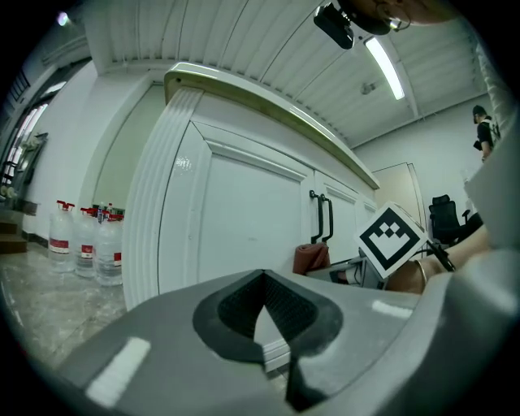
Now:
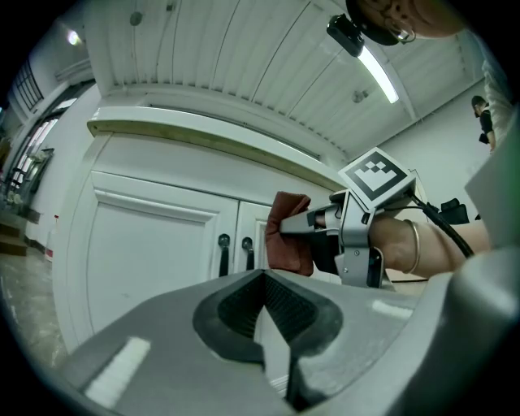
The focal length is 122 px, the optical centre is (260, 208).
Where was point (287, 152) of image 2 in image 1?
[334, 140]
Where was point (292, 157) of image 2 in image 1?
[337, 144]
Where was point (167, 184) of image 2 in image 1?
[275, 150]
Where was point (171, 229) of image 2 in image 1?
[282, 183]
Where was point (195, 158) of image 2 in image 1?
[286, 134]
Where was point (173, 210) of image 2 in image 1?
[283, 170]
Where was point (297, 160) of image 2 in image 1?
[340, 147]
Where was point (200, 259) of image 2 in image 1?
[300, 205]
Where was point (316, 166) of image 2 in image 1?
[348, 152]
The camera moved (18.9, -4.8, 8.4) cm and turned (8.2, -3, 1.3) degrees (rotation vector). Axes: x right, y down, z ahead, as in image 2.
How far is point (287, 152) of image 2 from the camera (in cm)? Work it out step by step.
In image 1: (334, 140)
Lens distortion: too large to triangulate
Depth by eye ≈ 25.5 cm
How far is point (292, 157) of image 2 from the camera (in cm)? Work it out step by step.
In image 1: (337, 144)
Lens distortion: too large to triangulate
Depth by eye ≈ 25.7 cm
